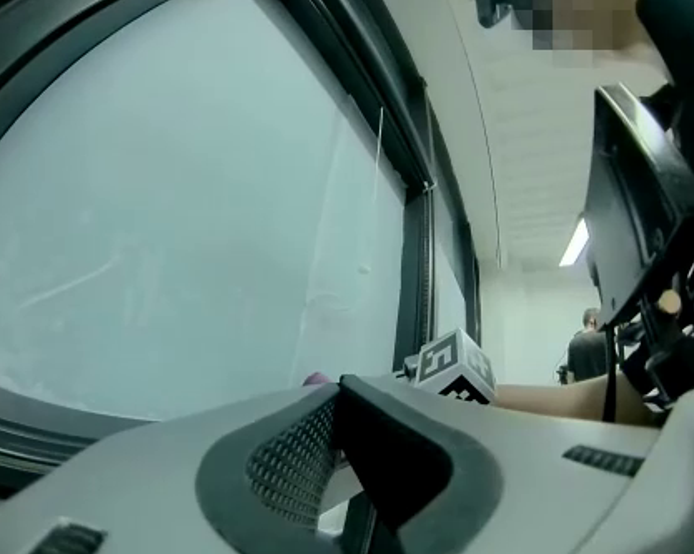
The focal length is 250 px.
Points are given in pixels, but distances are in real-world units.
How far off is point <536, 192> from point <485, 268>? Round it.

Somewhere around 1.6 m.

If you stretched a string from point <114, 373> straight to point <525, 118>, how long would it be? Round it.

About 2.4 m.

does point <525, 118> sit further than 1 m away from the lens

Yes.

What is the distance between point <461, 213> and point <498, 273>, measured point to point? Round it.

It comes to 1.7 m.

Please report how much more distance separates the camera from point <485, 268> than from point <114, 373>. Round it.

Roughly 3.3 m farther from the camera.

